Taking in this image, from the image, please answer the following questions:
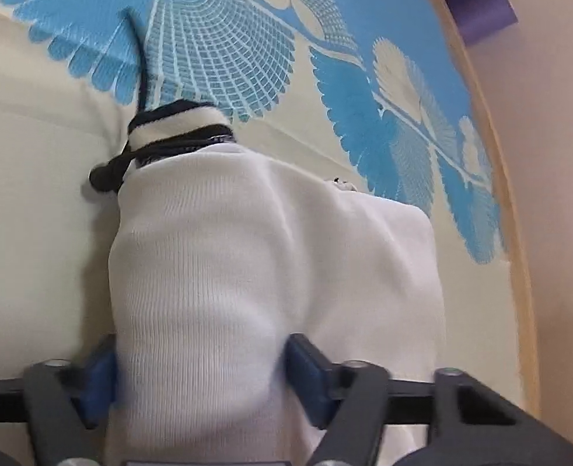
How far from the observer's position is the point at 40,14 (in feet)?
0.613

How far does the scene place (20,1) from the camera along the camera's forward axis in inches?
7.01

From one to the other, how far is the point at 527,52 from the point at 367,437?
1.595 m

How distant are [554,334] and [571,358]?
88mm

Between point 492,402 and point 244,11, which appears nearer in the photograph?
point 492,402

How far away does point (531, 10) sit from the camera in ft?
4.126

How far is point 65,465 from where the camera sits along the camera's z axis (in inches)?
2.25

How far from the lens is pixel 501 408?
8.2cm

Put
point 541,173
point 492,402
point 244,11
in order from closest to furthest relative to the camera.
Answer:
point 492,402, point 244,11, point 541,173

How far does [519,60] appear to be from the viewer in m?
1.281

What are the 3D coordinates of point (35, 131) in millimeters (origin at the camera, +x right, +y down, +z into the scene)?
(-112, -48, 174)

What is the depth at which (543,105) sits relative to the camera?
1220 millimetres

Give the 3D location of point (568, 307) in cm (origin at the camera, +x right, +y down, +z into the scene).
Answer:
(81.1, 19.3, 105.3)

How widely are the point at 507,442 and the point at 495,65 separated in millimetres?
1569

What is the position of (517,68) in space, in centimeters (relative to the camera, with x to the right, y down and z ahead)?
(80.9, -55.4, 128.4)

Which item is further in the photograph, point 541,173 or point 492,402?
point 541,173

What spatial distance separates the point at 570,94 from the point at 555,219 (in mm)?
418

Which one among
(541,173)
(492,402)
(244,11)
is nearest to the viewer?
(492,402)

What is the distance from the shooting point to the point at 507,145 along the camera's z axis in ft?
4.199

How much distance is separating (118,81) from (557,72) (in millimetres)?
1478

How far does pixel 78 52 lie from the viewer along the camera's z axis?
0.202m
